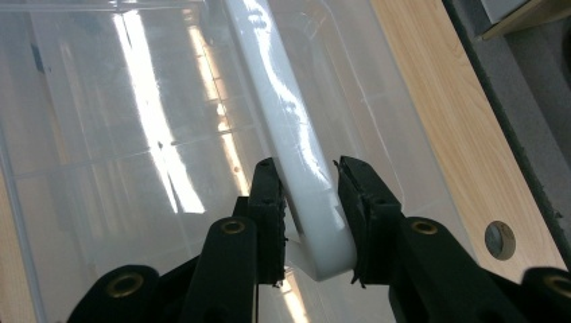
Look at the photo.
Where in the image can you see the white handle? Not visible? Then just say "not visible".
(290,147)
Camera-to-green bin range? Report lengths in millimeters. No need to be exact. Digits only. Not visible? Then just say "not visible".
not visible
Is the spot at pixel (430,237) more distant from the camera than 34 mm?
Yep.
How far into the scene is the spot at pixel (480,15), counting from the camera? Report lengths in millimeters. No need to be exact. Digits only.
1266
